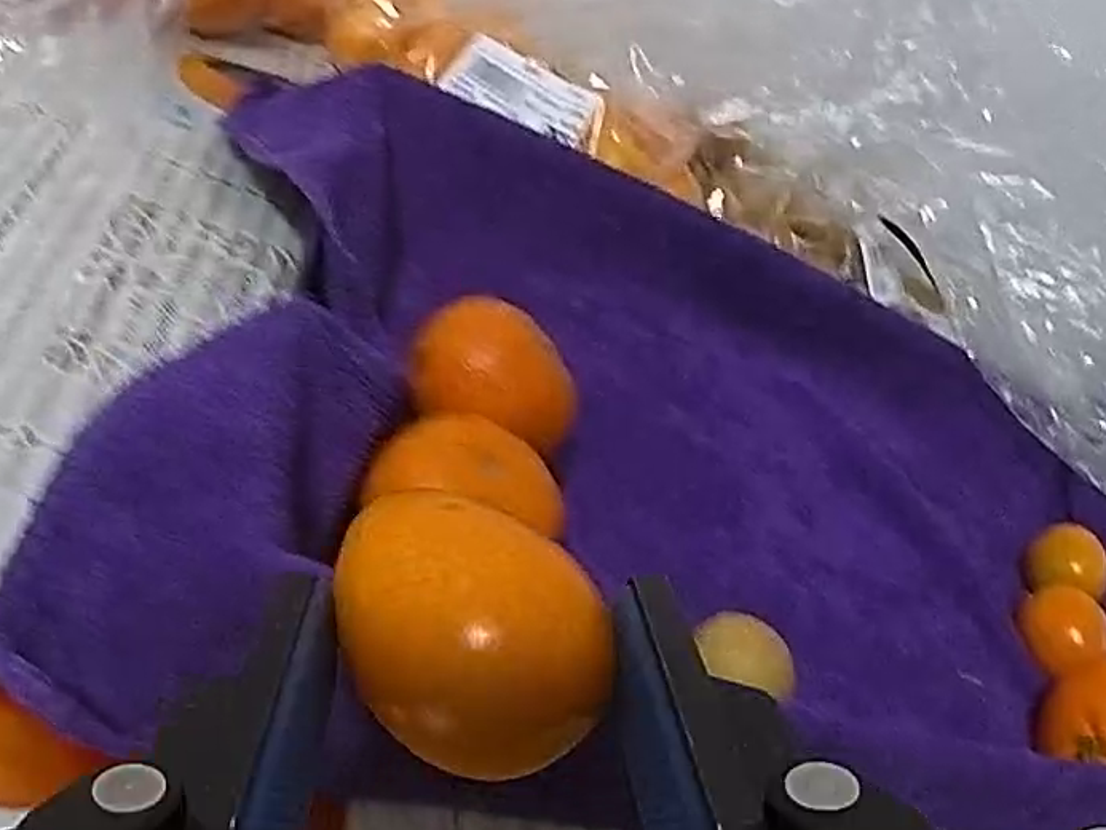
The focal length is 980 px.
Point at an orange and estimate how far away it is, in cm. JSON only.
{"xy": [473, 637], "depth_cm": 10.4}
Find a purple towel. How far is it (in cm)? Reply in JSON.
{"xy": [784, 450], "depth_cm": 31.0}
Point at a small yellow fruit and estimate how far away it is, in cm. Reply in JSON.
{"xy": [739, 644], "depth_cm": 20.0}
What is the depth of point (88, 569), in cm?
14.5
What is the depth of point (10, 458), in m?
0.177
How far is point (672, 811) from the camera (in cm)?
8.3
